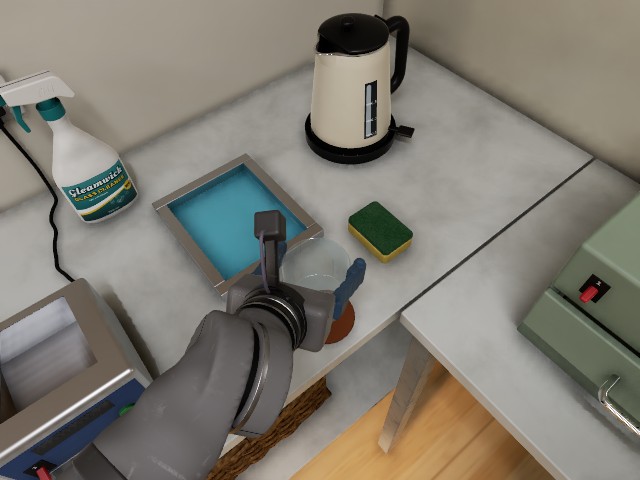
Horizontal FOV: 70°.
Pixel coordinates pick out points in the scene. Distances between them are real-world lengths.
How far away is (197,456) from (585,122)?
88.2 centimetres

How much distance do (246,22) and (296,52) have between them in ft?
0.52

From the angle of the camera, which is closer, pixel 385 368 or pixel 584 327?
pixel 584 327

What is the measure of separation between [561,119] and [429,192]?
1.036 feet

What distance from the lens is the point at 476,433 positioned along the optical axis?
1.40 metres

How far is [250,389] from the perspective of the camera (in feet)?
1.04

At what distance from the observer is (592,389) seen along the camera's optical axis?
603mm

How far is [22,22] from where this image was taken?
0.67 meters

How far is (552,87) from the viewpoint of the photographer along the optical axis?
2.863 ft

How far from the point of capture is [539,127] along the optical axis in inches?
36.42

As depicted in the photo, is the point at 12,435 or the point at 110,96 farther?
the point at 110,96

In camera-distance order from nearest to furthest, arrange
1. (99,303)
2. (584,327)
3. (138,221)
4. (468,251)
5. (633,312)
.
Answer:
(633,312) → (584,327) → (99,303) → (468,251) → (138,221)

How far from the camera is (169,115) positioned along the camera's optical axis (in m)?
0.93

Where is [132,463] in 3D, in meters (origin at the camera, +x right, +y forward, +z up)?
(-0.113, 0.275, -0.134)

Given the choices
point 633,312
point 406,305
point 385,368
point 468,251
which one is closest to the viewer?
point 633,312

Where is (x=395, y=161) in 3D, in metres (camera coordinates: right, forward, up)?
(0.145, 0.880, 0.151)

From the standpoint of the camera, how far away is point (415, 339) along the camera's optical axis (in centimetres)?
75.1

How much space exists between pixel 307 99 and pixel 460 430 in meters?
1.08

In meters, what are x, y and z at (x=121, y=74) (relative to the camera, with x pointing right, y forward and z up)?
(-0.353, 0.814, 0.294)

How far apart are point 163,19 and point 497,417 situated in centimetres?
82.8

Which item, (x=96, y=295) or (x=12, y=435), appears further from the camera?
(x=96, y=295)

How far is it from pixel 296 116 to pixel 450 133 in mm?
319

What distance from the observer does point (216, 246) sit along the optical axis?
773mm
